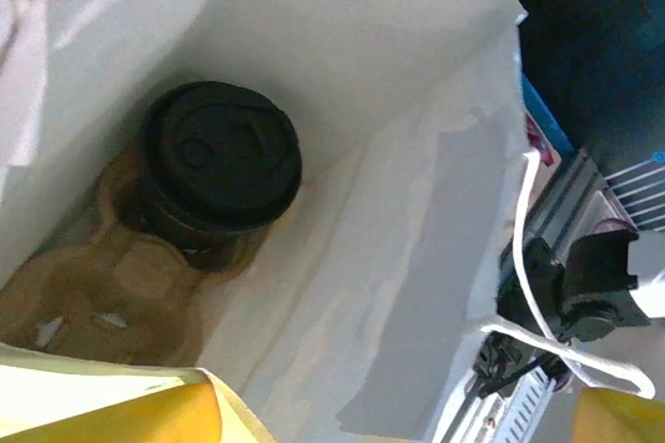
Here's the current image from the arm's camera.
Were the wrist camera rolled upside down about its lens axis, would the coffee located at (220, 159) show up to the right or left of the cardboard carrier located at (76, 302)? left
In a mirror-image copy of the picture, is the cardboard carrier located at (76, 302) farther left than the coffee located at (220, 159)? no
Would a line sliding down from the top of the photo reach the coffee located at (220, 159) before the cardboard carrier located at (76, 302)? yes
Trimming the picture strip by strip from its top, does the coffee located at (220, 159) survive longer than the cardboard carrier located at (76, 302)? no
